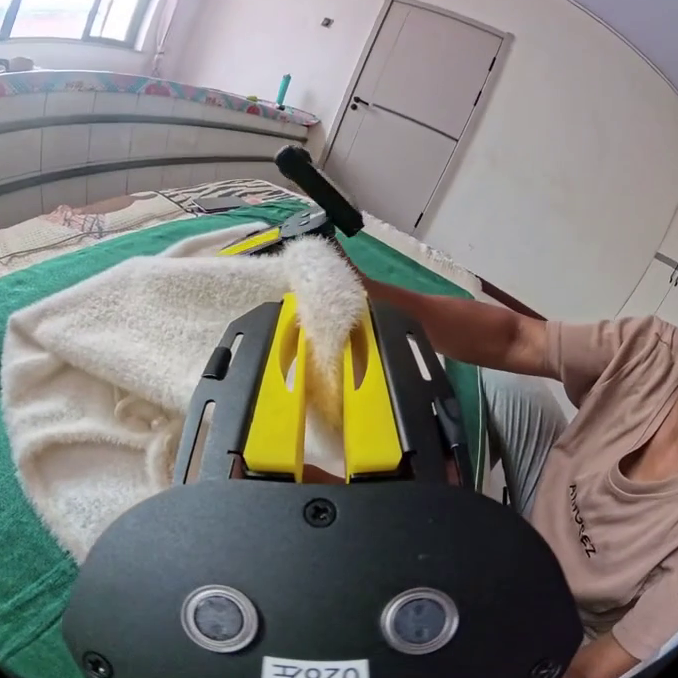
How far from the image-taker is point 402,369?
0.09 meters

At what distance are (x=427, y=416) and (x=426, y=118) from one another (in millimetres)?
2622

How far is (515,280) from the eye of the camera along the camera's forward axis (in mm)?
2245

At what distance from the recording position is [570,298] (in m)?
2.11

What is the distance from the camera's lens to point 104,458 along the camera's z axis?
0.22 metres

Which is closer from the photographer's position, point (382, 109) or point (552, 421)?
point (552, 421)

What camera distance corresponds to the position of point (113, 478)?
0.21 meters

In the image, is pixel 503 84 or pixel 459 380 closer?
pixel 459 380

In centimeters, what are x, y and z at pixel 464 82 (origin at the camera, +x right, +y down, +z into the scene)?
(107.1, -204.1, 153.6)

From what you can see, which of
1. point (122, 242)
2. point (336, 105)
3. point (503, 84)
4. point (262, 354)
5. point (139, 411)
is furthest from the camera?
point (336, 105)

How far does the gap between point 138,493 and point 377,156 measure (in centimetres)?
263.0

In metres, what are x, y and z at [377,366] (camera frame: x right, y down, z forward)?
(0.012, 0.009, 0.090)

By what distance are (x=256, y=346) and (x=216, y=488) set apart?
0.05 metres

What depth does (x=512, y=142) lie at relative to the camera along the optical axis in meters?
1.68

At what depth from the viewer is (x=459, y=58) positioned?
4.678 feet

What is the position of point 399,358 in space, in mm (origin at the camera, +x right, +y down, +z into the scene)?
(20, 7, 92)

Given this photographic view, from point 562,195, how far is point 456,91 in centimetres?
126.0

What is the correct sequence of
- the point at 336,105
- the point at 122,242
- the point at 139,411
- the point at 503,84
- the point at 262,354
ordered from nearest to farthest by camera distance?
the point at 262,354 < the point at 139,411 < the point at 122,242 < the point at 503,84 < the point at 336,105

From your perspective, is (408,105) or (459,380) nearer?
(459,380)

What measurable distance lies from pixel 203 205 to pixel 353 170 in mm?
1973

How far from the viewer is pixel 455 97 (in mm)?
1636

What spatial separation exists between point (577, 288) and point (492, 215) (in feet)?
3.60

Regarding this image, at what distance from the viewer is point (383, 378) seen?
0.09 meters
